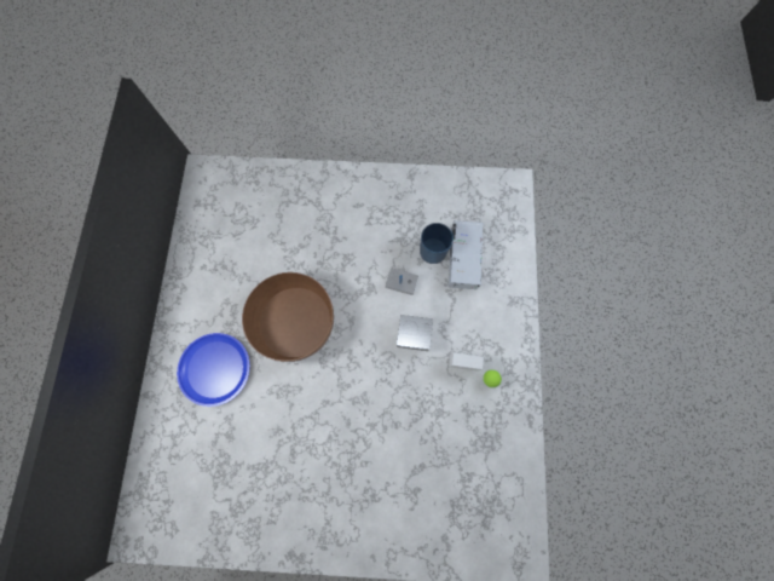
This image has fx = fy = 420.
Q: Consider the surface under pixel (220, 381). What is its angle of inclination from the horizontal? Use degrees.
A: 0°.
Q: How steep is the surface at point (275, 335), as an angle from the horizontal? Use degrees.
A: 0°.
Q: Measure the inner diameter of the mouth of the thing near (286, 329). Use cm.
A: 19cm.
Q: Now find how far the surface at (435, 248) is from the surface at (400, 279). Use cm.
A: 14cm.
